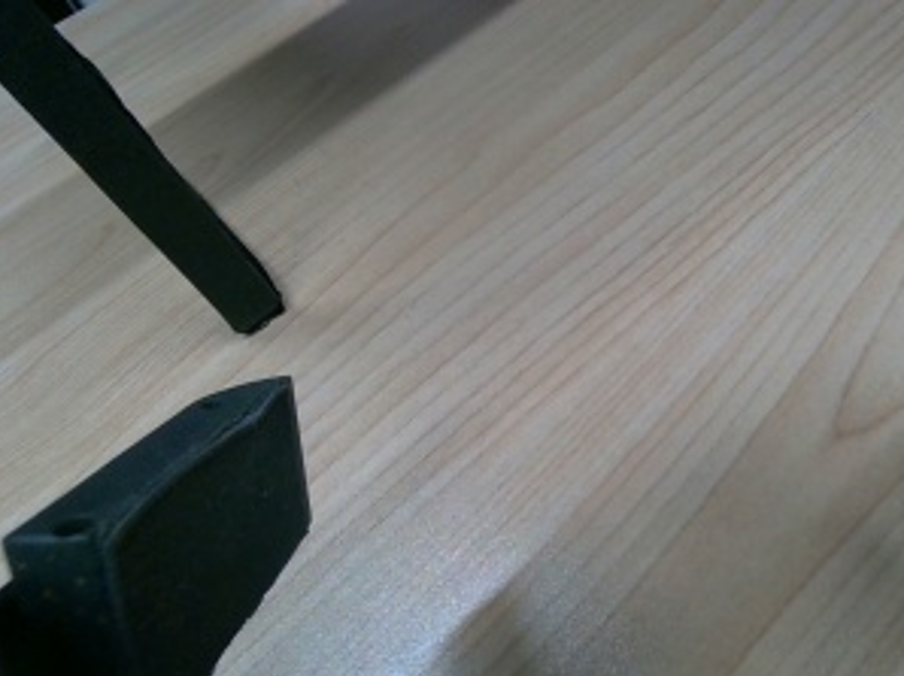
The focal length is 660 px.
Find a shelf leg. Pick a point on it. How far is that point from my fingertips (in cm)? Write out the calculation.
Where the fingertips would meet: pixel (608, 408), depth ~ 11.4 cm
Shelf leg: pixel (138, 183), depth ~ 16.2 cm
Ahead = object depth - fingertip depth = 16.2 - 11.4 = 4.8 cm
Right of the fingertips ~ -11.2 cm
Down from the fingertips ~ -5.3 cm
Straight-line distance = sqrt(ahead**2 + right**2 + down**2) = sqrt(4.8**2 + (-11.2)**2 + (-5.3)**2) = 13.3 cm
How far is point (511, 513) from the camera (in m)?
0.151
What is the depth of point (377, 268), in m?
0.208
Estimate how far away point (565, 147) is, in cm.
22.1
